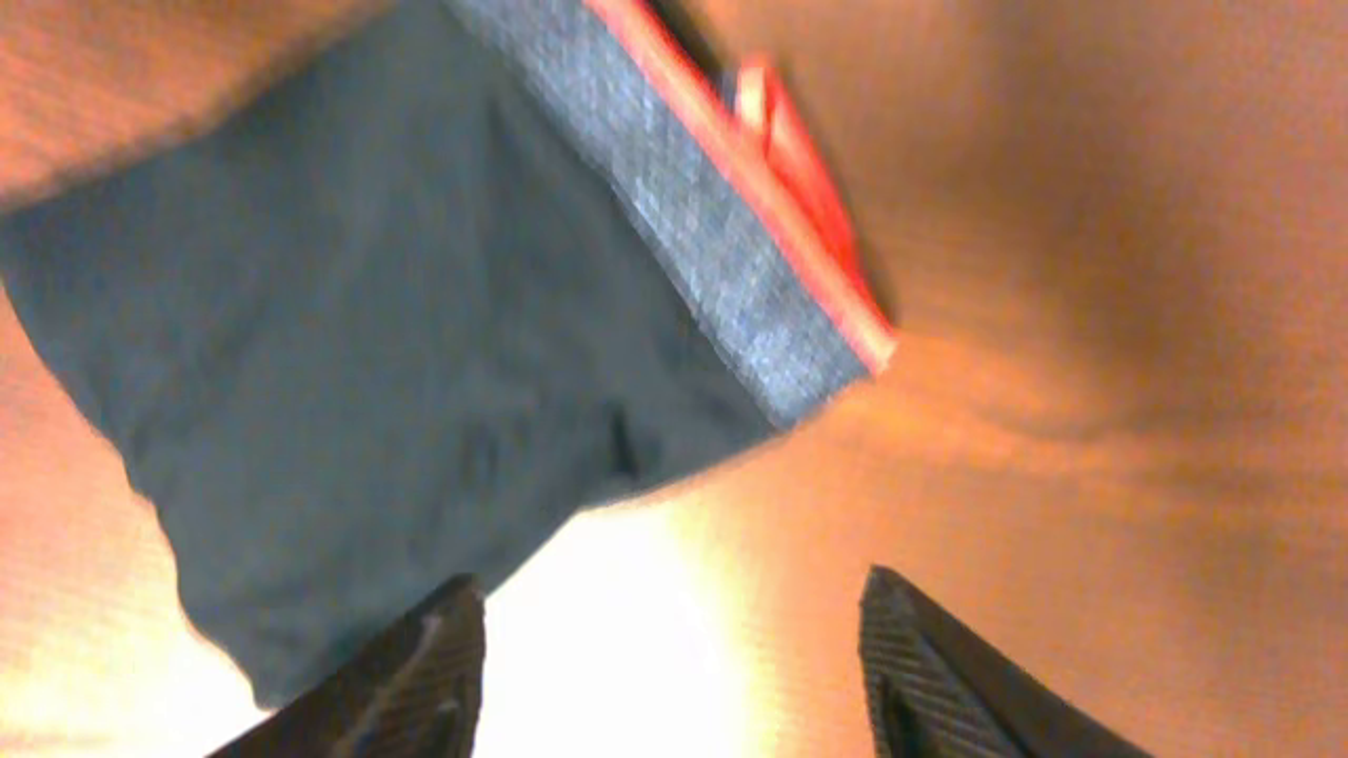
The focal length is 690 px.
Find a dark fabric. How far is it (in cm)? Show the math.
Position in the image: (375, 348)
Endpoints: (127, 471), (613, 202)
Size in pixels = sqrt((613 - 127)^2 + (471 - 202)^2) = 555 px
Real size: about 21.7 cm
Depth = focal length * real size / size in pixels = 690 * 21.7 / 555 = 27.0 cm
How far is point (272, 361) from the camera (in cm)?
26.3
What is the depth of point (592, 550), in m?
0.262
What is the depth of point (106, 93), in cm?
26.2
